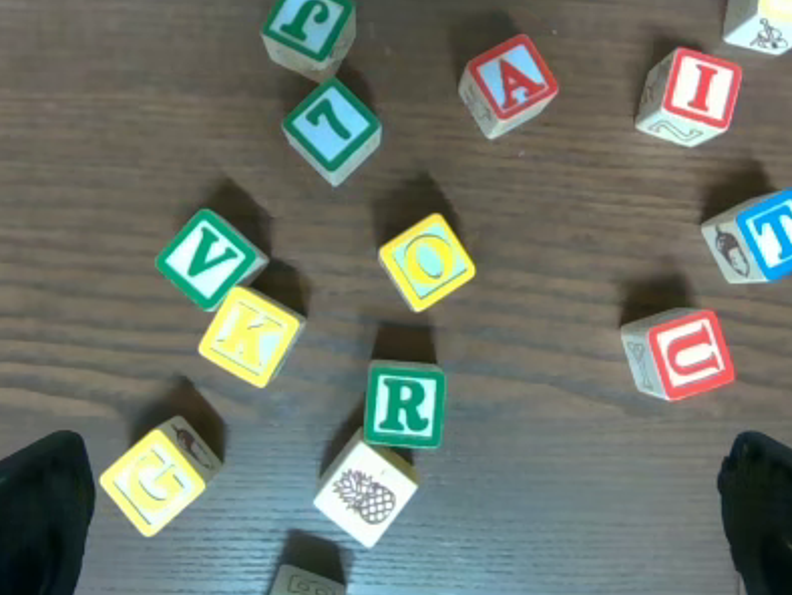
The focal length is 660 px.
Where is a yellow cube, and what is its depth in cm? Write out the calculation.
Pixel: (425, 258)
Endpoints: (407, 232), (448, 294)
Apparent size = √((448 - 407)² + (294 - 232)²) = 74 px
Real size ≈ 2.9 cm
Distance from the camera = focal length · real size / apparent size = 660 · 2.9 / 74 = 25.9 cm
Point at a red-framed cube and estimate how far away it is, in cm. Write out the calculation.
Pixel: (509, 87)
Endpoints: (487, 53), (527, 120)
Apparent size = √((527 - 487)² + (120 - 53)²) = 78 px
Real size ≈ 3.2 cm
Distance from the camera = focal length · real size / apparent size = 660 · 3.2 / 78 = 27.1 cm
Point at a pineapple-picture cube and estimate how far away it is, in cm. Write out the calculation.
Pixel: (366, 489)
Endpoints: (338, 523), (392, 453)
Apparent size = √((392 - 338)² + (523 - 453)²) = 88 px
Real size ≈ 3.3 cm
Distance from the camera = focal length · real size / apparent size = 660 · 3.3 / 88 = 24.8 cm
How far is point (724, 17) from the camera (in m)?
0.307
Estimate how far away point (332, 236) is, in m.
0.288
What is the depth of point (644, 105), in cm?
29.3
